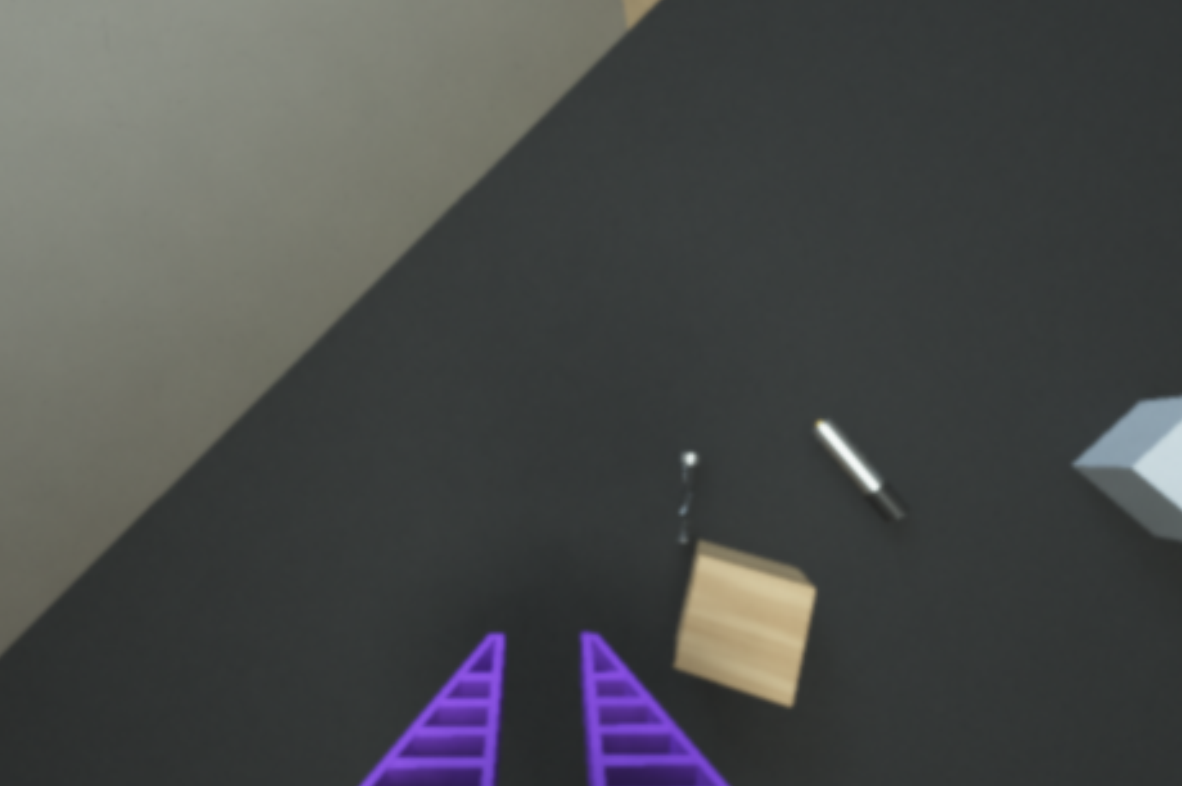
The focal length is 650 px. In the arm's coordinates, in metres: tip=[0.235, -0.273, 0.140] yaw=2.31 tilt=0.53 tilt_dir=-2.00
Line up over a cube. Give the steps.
Cube: at (743, 622)
Where the gripper would land: (614, 556)
Offset right in the picture: about 0.050 m
Offset up in the picture: about -0.015 m
Picture right, in the arm's axes = (cos(yaw), sin(yaw)) = (cos(2.31), sin(2.31)) = (-0.674, 0.739)
Picture up, in the arm's axes = (-sin(yaw), cos(yaw)) = (-0.739, -0.674)
Move = offset right * picture right + offset up * picture up = 0.050 * (-0.674, 0.739) + (-0.015) * (-0.739, -0.674) = (-0.023, 0.047) m
Goal = tip + move = (0.235, -0.273) + (-0.023, 0.047) = (0.212, -0.226) m
Distance to move = sqrt((-0.023)^2 + 0.047^2) = 0.052 m
Lined up to begin with (within 0.02 m)? 0.052 >= 0.02, so no
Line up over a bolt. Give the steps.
Bolt: at (687, 497)
Where the gripper would land: (614, 556)
Offset right in the picture: about 0.032 m
Offset up in the picture: about 0.026 m
Picture right, in the arm's axes = (cos(yaw), sin(yaw)) = (cos(2.31), sin(2.31)) = (-0.674, 0.739)
Picture up, in the arm's axes = (-sin(yaw), cos(yaw)) = (-0.739, -0.674)
Move = offset right * picture right + offset up * picture up = 0.032 * (-0.674, 0.739) + 0.026 * (-0.739, -0.674) = (-0.041, 0.006) m
Goal = tip + move = (0.235, -0.273) + (-0.041, 0.006) = (0.194, -0.267) m
Distance to move = sqrt((-0.041)^2 + 0.006^2) = 0.041 m
Lined up to begin with (within 0.02 m)? 0.041 >= 0.02, so no
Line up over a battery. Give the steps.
Battery: at (859, 471)
Where the gripper would land: (614, 556)
Offset right in the picture: about 0.099 m
Offset up in the picture: about 0.037 m
Picture right, in the arm's axes = (cos(yaw), sin(yaw)) = (cos(2.31), sin(2.31)) = (-0.674, 0.739)
Picture up, in the arm's axes = (-sin(yaw), cos(yaw)) = (-0.739, -0.674)
Move = offset right * picture right + offset up * picture up = 0.099 * (-0.674, 0.739) + 0.037 * (-0.739, -0.674) = (-0.094, 0.048) m
Goal = tip + move = (0.235, -0.273) + (-0.094, 0.048) = (0.141, -0.225) m
Distance to move = sqrt((-0.094)^2 + 0.048^2) = 0.106 m
Lined up to begin with (within 0.02 m)? 0.106 >= 0.02, so no
